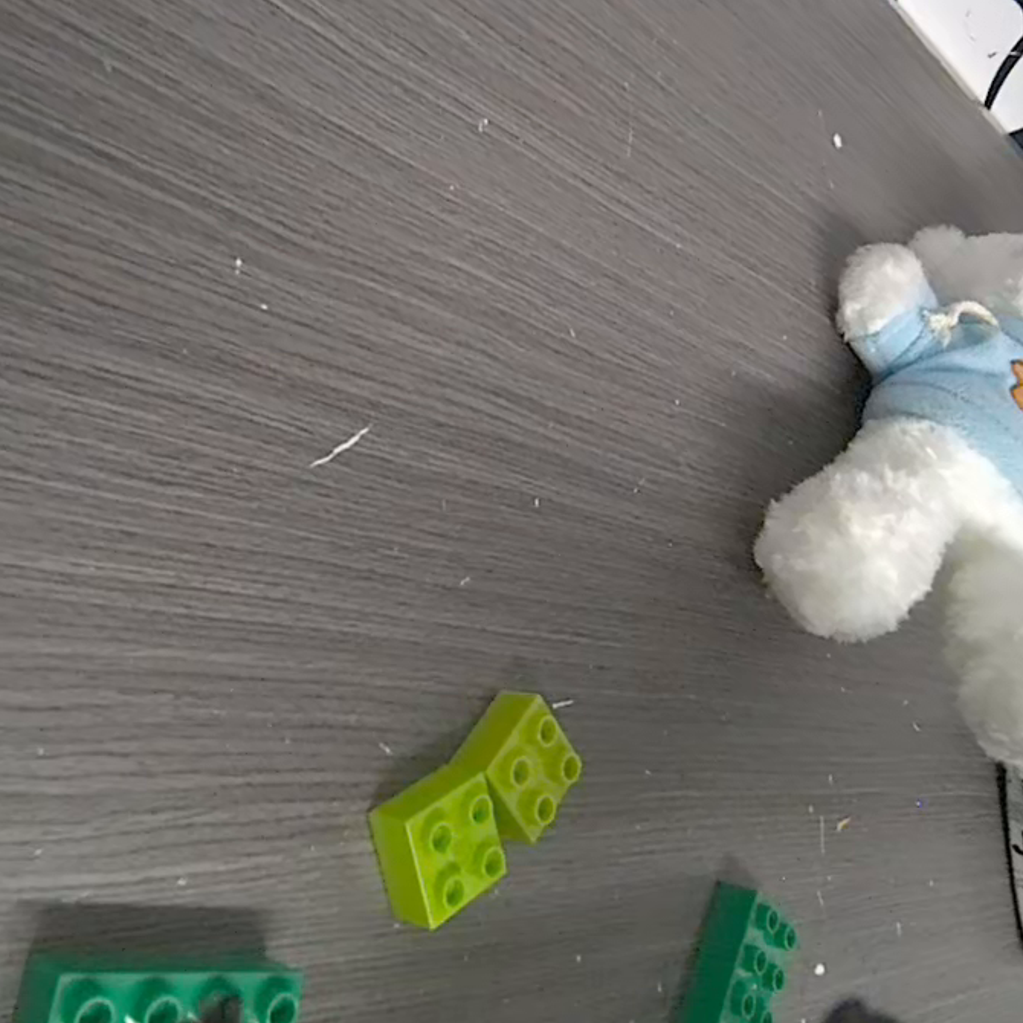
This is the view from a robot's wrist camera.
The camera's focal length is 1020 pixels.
Can you work out the 3D position of the teddy bear relative to the camera? Please use x right, y down, z forward and give the numbers in cm. Answer: [20.8, -0.7, 46.8]
